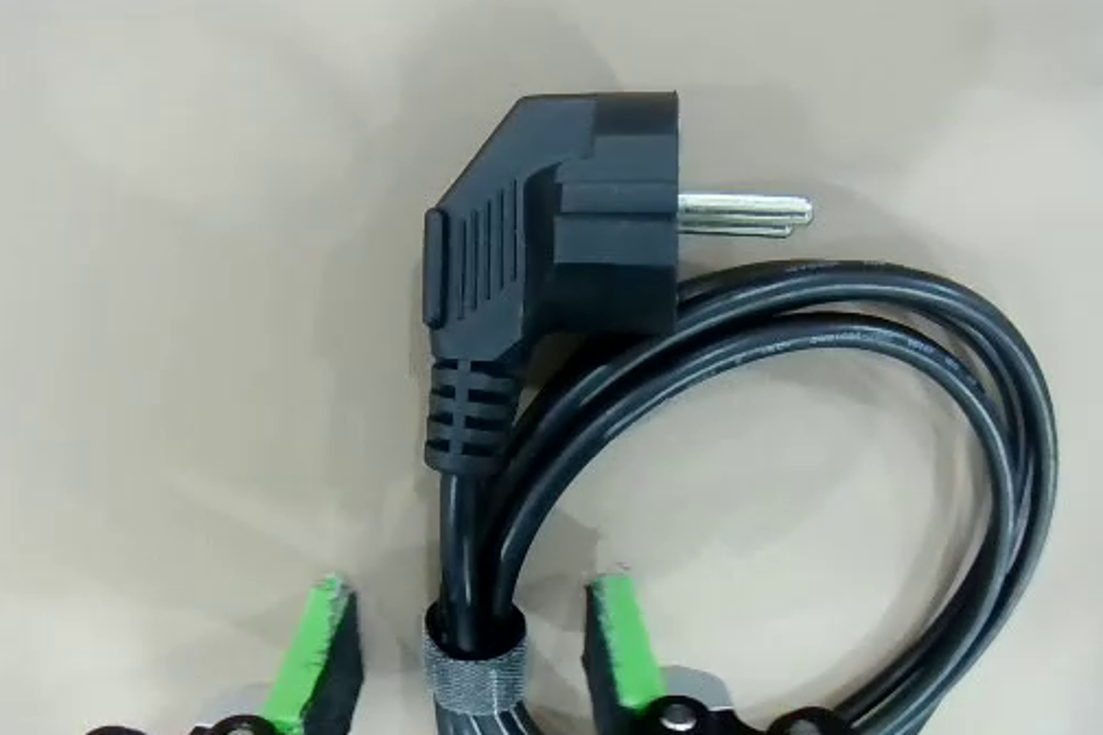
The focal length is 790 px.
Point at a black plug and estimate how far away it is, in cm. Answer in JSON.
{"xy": [554, 235], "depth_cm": 10.6}
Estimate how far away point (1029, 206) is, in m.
0.142
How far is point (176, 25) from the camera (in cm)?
11.1
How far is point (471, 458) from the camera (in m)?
0.122
